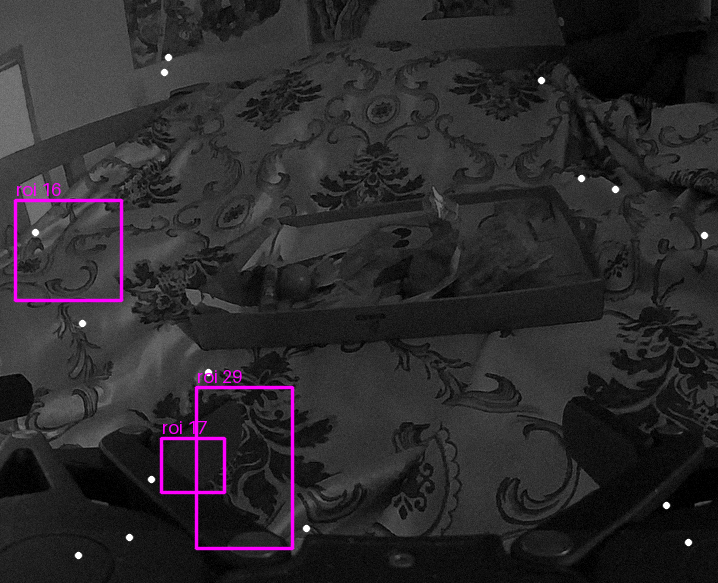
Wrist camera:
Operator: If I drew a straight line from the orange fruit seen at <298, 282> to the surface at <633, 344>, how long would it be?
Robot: 0.306 m.
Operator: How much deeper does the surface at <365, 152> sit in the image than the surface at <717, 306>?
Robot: 0.445 m.
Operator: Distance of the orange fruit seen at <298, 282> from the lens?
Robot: 0.481 m.
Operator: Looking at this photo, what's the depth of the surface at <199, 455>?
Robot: 0.102 m.
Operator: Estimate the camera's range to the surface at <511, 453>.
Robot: 0.253 m.
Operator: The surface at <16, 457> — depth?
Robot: 0.069 m.
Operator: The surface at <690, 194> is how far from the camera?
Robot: 0.426 m.
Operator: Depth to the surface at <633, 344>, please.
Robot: 0.307 m.
